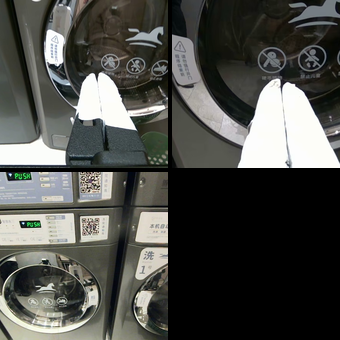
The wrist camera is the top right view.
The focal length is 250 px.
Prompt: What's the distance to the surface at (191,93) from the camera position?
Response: The camera is 0.490m from the surface at (191,93).

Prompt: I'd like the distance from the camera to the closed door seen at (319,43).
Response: Somewhere near 0.459m.

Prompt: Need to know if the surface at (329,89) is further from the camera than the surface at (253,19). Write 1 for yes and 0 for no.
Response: 1

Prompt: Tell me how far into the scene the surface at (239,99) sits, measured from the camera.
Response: It's 0.534m away.

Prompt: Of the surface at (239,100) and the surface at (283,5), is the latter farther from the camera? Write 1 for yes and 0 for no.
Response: 0

